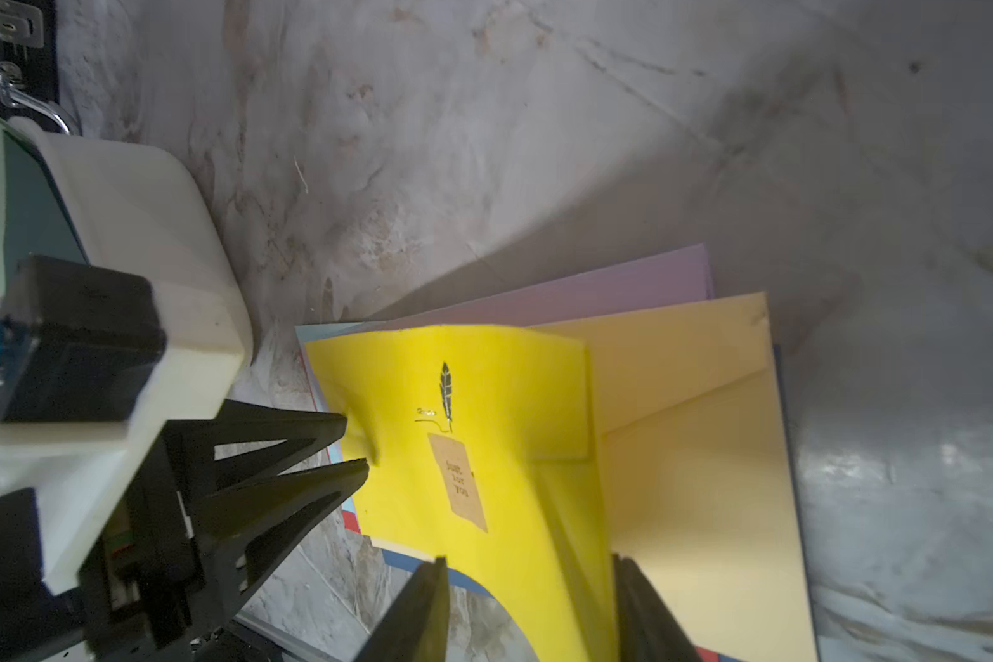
**What lateral offset do the fingertips have to make up to be aligned with the white box at (145, 224)? Answer in a sentence.**
The arm's lateral step to align the jaws with the white box at (145, 224) is 202 mm left.

**How far is the white box at (145, 224) displaced vertically from the end effector's aim, in the end effector frame? Answer in a sentence.**
The up/down offset of the white box at (145, 224) from the tool axis, in the tool frame, is 38 mm up.

**If we only count the gripper's forward direction, how far is the white box at (145, 224) from the fingertips? Answer in a sentence.**
Along the gripper's pointing direction, the white box at (145, 224) lies ahead of the fingertips by 160 mm.

